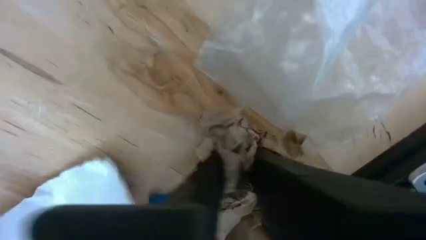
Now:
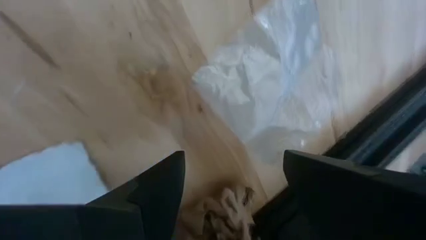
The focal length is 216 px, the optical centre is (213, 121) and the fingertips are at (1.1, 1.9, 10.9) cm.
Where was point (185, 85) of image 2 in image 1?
[191, 69]
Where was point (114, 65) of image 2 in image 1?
[105, 65]
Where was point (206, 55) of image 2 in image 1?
[207, 22]
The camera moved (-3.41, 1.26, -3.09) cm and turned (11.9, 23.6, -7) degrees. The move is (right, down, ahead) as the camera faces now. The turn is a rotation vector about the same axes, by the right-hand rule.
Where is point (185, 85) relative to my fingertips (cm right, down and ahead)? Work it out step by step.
In image 1: (191, 69)
Lens distortion: small
Corrected for the turn = (191, 69) rotated by (-11.9, -23.6, 7) degrees = (98, 103)
Disparity in x = 98 - 185 = -87 px
Pixels from centre = 98 - 213 = -115 px
Depth = (focal length * move right - pixels from centre * move ahead) / disparity = (216 * (-3.41) - (-115) * (-3.09)) / (-87) = (-736.56 - 355.35) / (-87) = -1091.91 / (-87) = 12.6 cm
Right of the camera = (x - centre x) * depth / focal length = (185 - 213) * 12.6 / 216 = -1.6 cm
Down from the camera = (y - centre y) * depth / focal length = (85 - 121) * 12.6 / 216 = -2.1 cm
From the fingertips = (right, down, depth) - fingertips = (-1.6, -2.1, 12.6) - (1.1, 1.9, 10.9) = (-2.7, -4.0, 1.7) cm
If I closed now, would that point be between the fingertips? no
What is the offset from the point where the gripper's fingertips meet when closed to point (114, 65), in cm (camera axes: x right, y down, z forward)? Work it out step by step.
In image 1: (105, 65)
Lens distortion: small
Corrected for the turn = (105, 65) rotated by (-11.9, -23.6, 7) degrees = (-26, 77)
Disparity in x = -26 - 114 = -140 px
Pixels from centre = -26 - 213 = -239 px
Depth = (focal length * move right - pixels from centre * move ahead) / disparity = (216 * (-3.41) - (-239) * (-3.09)) / (-140) = (-736.56 - 738.51) / (-140) = -1475.07 / (-140) = 10.5 cm
Right of the camera = (x - centre x) * depth / focal length = (114 - 213) * 10.5 / 216 = -4.8 cm
Down from the camera = (y - centre y) * depth / focal length = (65 - 121) * 10.5 / 216 = -2.7 cm
From the fingertips = (right, down, depth) - fingertips = (-4.8, -2.7, 10.5) - (1.1, 1.9, 10.9) = (-5.9, -4.6, -0.4) cm
If I closed now, would that point be between the fingertips? no
